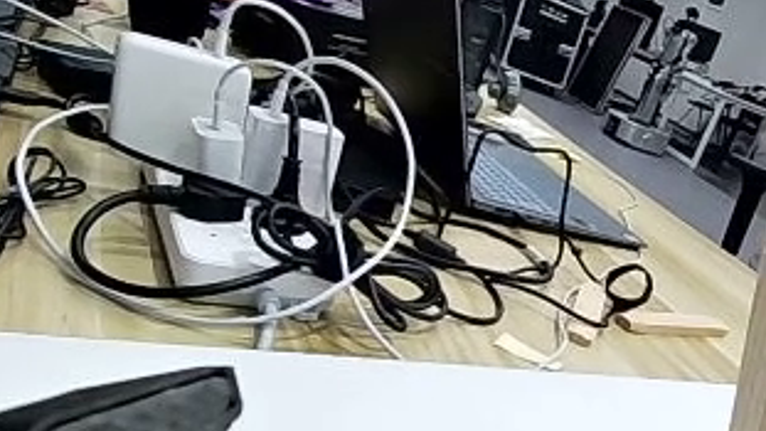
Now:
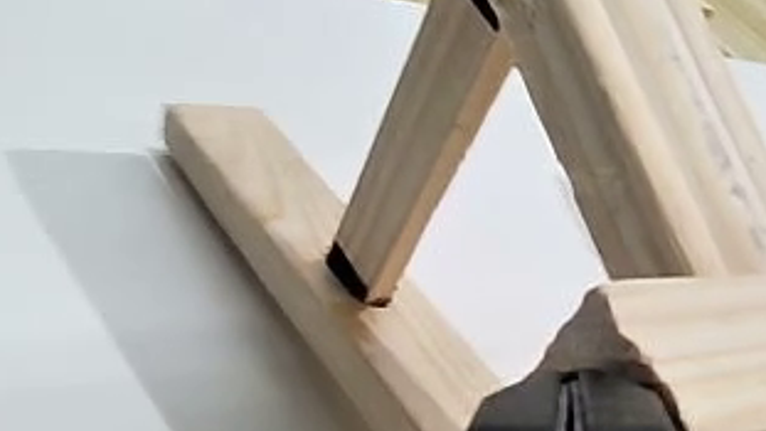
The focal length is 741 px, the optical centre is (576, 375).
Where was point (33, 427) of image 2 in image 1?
out of view
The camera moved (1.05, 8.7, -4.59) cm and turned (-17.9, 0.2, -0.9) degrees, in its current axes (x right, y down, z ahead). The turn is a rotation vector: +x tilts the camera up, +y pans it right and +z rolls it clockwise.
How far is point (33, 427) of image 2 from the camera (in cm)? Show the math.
Match in image 1: out of view, so can't triangulate
Estimated depth: about 20.1 cm
